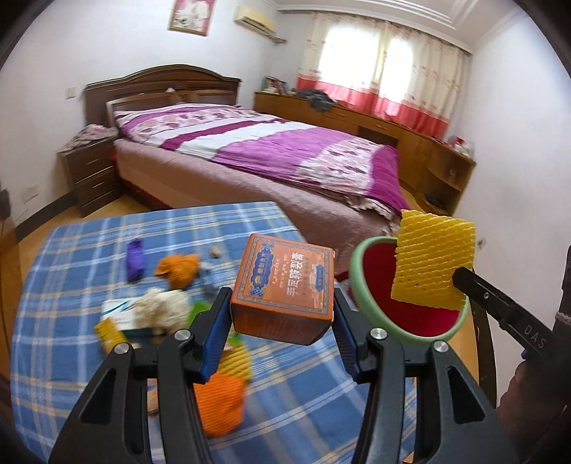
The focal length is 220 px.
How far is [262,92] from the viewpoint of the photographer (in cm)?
293.9

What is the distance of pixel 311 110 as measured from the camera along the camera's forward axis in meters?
2.78

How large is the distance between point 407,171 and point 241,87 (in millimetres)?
2607

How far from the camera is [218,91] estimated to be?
2.20 meters

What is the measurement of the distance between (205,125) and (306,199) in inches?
50.54

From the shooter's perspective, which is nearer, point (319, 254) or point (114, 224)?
point (319, 254)

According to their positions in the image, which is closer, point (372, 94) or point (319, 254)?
point (319, 254)

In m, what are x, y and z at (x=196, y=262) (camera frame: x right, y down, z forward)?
(-0.125, 0.038, 0.301)

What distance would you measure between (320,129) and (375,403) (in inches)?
88.92

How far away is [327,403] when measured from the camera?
0.18m

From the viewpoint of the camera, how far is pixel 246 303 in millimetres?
91

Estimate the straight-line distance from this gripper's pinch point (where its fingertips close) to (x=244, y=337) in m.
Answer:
0.15

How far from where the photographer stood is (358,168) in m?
1.04

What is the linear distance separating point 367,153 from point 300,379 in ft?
4.75

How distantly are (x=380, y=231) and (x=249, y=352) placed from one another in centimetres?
63.4

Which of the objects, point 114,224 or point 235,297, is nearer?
point 235,297

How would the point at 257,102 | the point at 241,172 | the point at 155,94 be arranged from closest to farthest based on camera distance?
the point at 241,172 < the point at 155,94 < the point at 257,102

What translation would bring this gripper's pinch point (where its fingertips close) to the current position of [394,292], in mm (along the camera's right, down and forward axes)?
(102, 16, 47)

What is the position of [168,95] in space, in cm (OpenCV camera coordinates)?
(-112.7, -138.6, 162.4)

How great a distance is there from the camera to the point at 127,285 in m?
0.26

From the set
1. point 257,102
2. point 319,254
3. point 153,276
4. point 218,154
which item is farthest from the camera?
point 257,102

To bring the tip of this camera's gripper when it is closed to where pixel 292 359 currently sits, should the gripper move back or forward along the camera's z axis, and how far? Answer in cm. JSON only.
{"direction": "forward", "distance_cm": 9.7}

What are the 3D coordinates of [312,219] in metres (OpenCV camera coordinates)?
(0.106, -0.060, 0.784)

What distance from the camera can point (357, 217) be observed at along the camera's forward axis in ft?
2.42

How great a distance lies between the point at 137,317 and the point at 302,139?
1.46m

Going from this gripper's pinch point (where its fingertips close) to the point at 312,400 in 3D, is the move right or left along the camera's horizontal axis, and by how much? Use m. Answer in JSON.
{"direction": "right", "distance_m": 0.032}

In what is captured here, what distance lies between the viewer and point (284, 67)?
9.386ft
